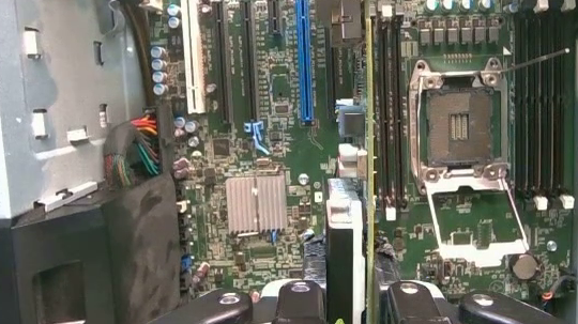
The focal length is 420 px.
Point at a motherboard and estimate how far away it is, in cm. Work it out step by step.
Position in the image: (267, 99)
Edges: (158, 101), (573, 101)
Size in pixels = 573 - 158 = 415 px
Real size ≈ 31.8 cm
Distance = focal length * real size / size in pixels = 420 * 31.8 / 415 = 32.2 cm
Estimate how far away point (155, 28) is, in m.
0.315
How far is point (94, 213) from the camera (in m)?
0.205
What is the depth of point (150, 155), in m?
0.291
